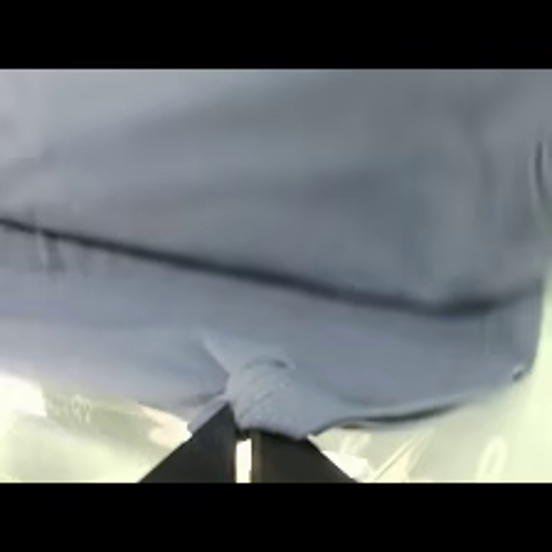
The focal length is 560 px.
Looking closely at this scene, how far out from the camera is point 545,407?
9.18 inches

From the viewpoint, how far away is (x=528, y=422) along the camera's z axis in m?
0.239

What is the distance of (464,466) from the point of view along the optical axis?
263mm

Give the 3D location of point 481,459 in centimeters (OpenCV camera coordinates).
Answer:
(11.0, 7.0, 25.7)

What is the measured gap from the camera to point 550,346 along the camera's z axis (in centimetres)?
22.5

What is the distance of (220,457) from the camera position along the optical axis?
14.4 cm

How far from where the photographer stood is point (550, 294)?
0.223 metres

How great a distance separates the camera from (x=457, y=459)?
265mm

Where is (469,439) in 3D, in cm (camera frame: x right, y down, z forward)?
(10.5, 6.1, 25.8)

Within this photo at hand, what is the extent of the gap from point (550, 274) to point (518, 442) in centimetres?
7.5

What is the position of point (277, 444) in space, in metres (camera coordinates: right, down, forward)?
(0.010, 0.038, 0.153)

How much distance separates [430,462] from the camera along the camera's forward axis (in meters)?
0.273

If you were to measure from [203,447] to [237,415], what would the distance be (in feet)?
0.104

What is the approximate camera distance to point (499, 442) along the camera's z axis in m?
0.250
